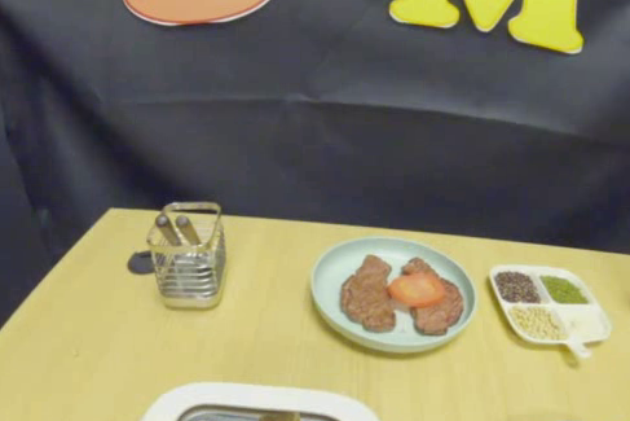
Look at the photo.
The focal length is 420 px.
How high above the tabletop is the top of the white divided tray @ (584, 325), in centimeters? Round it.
It reaches 2 cm.
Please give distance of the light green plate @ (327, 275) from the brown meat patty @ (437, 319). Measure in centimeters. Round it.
Around 14 cm, point to point.
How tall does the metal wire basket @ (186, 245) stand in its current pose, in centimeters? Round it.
It stands 12 cm high.
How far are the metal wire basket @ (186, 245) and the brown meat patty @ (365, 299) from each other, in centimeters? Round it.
They're about 21 cm apart.
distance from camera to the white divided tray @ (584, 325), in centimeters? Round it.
44 cm.
